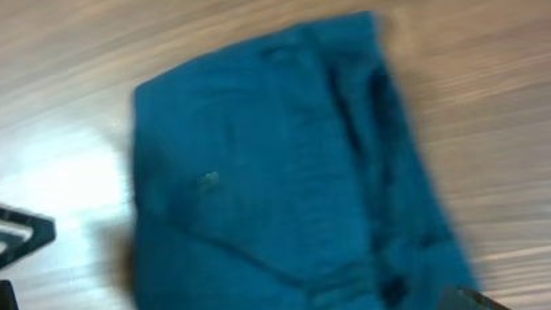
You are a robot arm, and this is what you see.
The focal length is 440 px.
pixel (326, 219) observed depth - 13.2 inches.
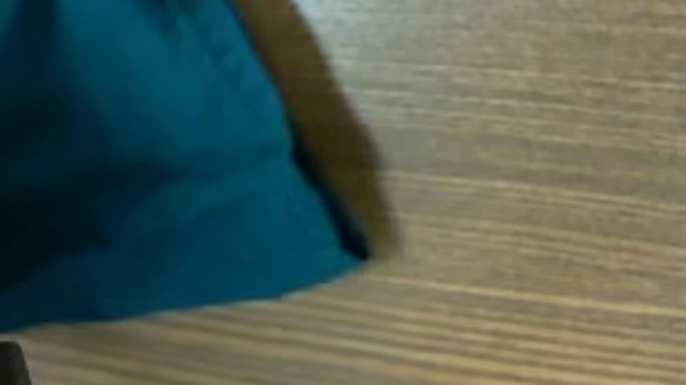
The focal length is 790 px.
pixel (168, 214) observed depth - 10.8 inches.
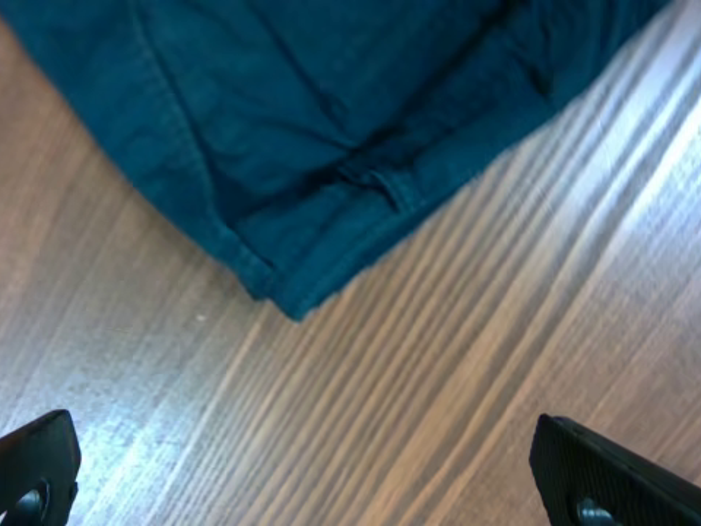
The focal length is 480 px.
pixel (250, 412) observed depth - 10.2 inches.
